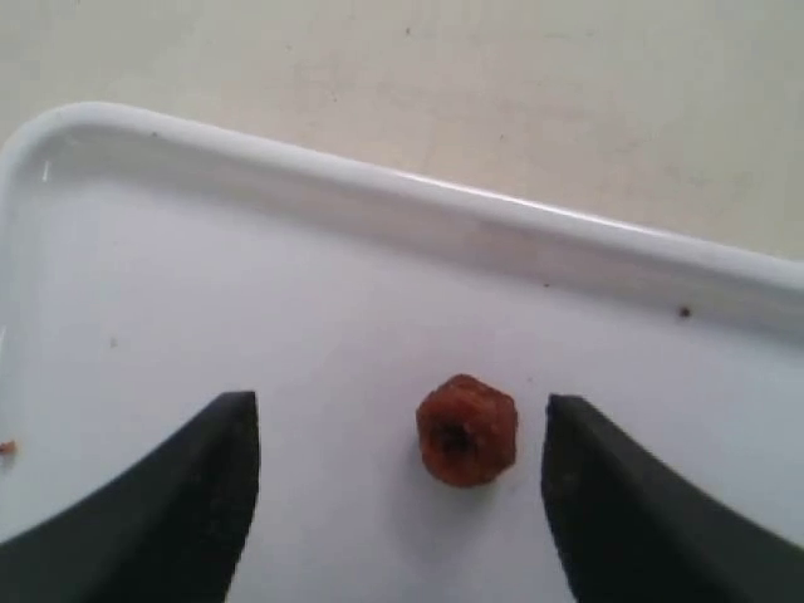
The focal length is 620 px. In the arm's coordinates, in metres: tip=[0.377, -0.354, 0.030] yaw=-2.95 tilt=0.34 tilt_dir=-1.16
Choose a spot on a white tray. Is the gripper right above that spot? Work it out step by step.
White tray: pixel (189, 263)
Spot straight below the gripper: (420, 381)
Gap right in the picture ≈ -0.068 m
Gap up in the picture ≈ 0.033 m
Picture right, in the arm's axes = (cos(yaw), sin(yaw)) = (cos(-2.95), sin(-2.95)) = (-0.982, -0.190)
Picture up, in the arm's axes = (-sin(yaw), cos(yaw)) = (0.190, -0.982)
Move = gap right * picture right + gap up * picture up = -0.068 * (-0.982, -0.190) + 0.033 * (0.190, -0.982) = (0.073, -0.019) m
Target = tip + move = (0.377, -0.354) + (0.073, -0.019) = (0.450, -0.373) m
Length of the move = sqrt(0.073^2 + (-0.019)^2) = 0.075 m
Lined up (within 0.02 m)? 0.075 >= 0.02, so no
